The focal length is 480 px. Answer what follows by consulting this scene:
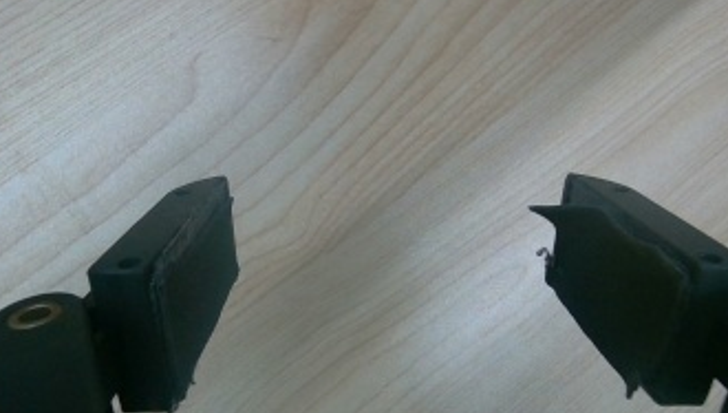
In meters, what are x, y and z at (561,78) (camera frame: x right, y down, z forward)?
(0.076, -0.049, 0.186)

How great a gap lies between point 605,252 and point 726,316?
0.071 feet

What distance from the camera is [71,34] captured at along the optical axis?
0.17 metres

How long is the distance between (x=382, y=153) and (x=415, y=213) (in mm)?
25

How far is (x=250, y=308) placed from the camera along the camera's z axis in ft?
0.54

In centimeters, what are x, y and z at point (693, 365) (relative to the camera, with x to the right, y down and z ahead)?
(5.2, 2.5, 7.5)

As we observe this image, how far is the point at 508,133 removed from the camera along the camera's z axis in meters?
0.18

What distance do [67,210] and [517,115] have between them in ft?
0.54

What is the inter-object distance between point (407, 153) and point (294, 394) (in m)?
0.09

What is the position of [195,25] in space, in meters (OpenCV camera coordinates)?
(-0.062, -0.066, 0.176)

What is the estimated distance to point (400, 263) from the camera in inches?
6.73

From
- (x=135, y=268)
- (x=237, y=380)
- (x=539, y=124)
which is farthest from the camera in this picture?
(x=539, y=124)

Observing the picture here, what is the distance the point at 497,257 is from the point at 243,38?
0.402 feet

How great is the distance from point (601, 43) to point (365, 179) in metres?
0.11

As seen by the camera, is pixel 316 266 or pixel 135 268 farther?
pixel 316 266

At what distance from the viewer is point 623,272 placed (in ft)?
0.28

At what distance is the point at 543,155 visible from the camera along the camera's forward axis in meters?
0.18

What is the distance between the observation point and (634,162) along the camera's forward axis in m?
0.18

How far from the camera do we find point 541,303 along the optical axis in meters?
0.17

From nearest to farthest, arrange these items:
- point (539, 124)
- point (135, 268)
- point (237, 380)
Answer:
point (135, 268), point (237, 380), point (539, 124)

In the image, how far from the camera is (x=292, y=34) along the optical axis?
0.586 ft

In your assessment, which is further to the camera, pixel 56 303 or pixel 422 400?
pixel 422 400

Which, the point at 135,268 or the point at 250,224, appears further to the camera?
the point at 250,224
